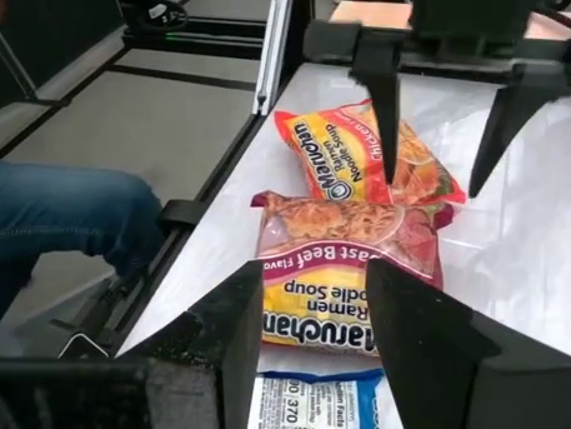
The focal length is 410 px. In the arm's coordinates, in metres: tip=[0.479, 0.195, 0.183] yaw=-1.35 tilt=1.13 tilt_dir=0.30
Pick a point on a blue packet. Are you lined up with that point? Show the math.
Blue packet: pixel (329, 398)
Going straight down, the gripper lands: below the image
Error right in the image ≈ -0.003 m
Error up in the image ≈ 0.015 m
Image right, in the arm's axes = (cos(yaw), sin(yaw)) = (cos(-1.35), sin(-1.35)) = (0.219, -0.976)
Image up, in the arm's axes = (-sin(yaw), cos(yaw)) = (0.976, 0.219)
Move = error right × image right + error up × image up = -0.003 × (0.219, -0.976) + 0.015 × (0.976, 0.219) = (0.014, 0.006) m
Target = tip + move = (0.479, 0.195) + (0.014, 0.006) = (0.493, 0.201) m
Distance to move = √(0.014² + 0.006²) = 0.015 m
Lined up (within 0.02 m)? 0.015 < 0.02, so yes
